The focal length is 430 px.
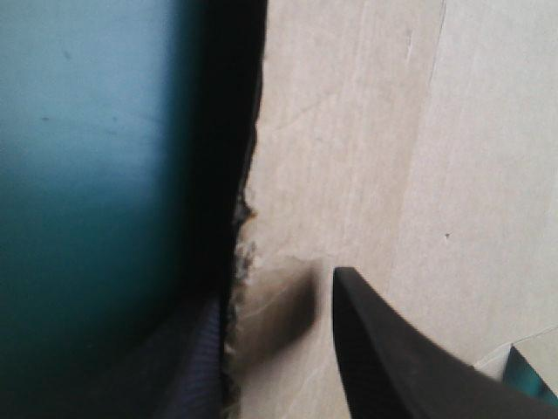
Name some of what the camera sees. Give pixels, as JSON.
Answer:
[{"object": "box", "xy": [392, 131]}]

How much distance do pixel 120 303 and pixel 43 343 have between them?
18 mm

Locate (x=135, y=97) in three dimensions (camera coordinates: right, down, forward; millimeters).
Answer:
(-32, -21, 100)

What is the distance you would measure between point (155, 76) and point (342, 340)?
0.255 feet

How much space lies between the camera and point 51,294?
99 millimetres

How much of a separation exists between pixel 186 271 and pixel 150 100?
47 mm

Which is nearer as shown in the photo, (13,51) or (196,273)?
(13,51)

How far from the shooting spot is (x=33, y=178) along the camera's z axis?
0.296ft

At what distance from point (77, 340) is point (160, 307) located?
0.021m

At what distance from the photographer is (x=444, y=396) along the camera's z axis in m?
0.062

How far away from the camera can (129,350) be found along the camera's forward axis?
113 millimetres

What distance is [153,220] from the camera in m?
0.110

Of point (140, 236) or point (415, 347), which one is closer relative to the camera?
point (415, 347)

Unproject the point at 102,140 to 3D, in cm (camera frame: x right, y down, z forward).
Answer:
(-3.9, -1.1, 9.7)

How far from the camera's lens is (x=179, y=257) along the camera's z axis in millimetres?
117

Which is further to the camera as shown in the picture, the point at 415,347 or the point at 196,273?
the point at 196,273

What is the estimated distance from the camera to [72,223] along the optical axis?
98mm

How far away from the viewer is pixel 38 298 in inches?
3.80
